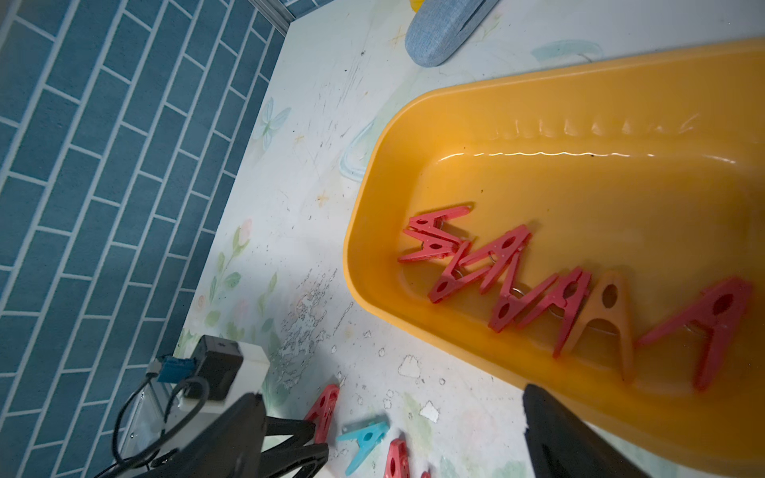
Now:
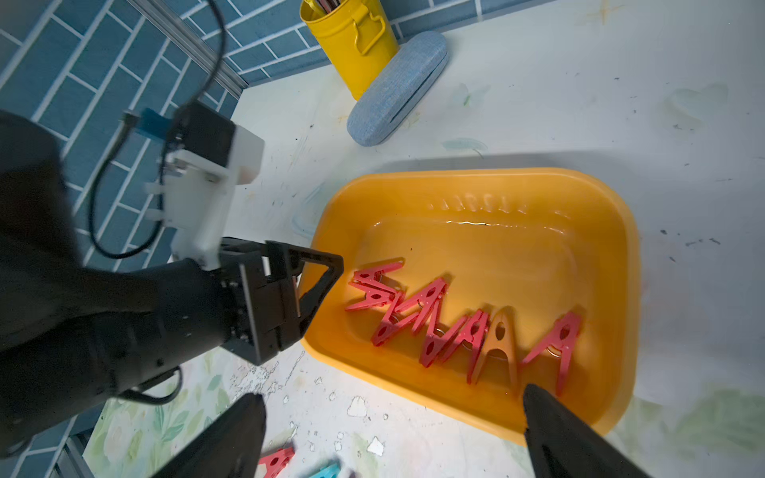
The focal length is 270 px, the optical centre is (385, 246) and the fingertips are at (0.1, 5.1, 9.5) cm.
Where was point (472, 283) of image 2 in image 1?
[570, 234]
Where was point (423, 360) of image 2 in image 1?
[494, 324]
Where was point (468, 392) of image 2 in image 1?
[554, 368]
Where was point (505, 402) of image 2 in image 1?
[609, 387]
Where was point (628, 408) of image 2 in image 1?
out of view
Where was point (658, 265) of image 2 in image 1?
out of view
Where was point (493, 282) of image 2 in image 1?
[604, 233]
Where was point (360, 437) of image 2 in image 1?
[412, 399]
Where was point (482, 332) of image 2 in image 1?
[580, 296]
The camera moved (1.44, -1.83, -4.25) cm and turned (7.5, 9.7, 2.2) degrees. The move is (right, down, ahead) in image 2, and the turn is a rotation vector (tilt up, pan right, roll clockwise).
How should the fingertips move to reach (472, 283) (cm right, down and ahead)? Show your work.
Same point in image 1: (570, 234)
Lens distortion: small
Corrected for the turn = (570, 234) rotated by (-7.5, -9.7, -2.2) degrees = (510, 263)
Disparity in x = 510 - 472 = 38 px
Pixels from centre = 510 - 385 = 125 px
Depth = (focal length * move right - pixels from centre * move ahead) / disparity = (270 * 1.44 - 125 * (-4.25)) / 38 = (388.8 - (-531.25)) / 38 = 920.05 / 38 = 24.2 cm
Right of the camera ≈ 7.8 cm
Down from the camera ≈ 3.0 cm
From the fingertips = (right, down, depth) - fingertips = (7.8, 3.0, 24.2) - (0.1, 5.1, 9.5) = (7.7, -2.1, 14.7) cm
Between the fingers? no
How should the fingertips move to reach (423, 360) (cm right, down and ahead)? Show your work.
Same point in image 1: (494, 324)
Lens distortion: small
Corrected for the turn = (494, 324) rotated by (-7.5, -9.7, -2.2) degrees = (451, 355)
Disparity in x = 451 - 423 = 28 px
Pixels from centre = 451 - 385 = 66 px
Depth = (focal length * move right - pixels from centre * move ahead) / disparity = (270 * 1.44 - 66 * (-4.25)) / 28 = (388.8 - (-280.5)) / 28 = 669.3 / 28 = 23.9 cm
Right of the camera ≈ 3.4 cm
Down from the camera ≈ 9.4 cm
From the fingertips = (right, down, depth) - fingertips = (3.4, 9.4, 23.9) - (0.1, 5.1, 9.5) = (3.3, 4.3, 14.4) cm
Between the fingers? no
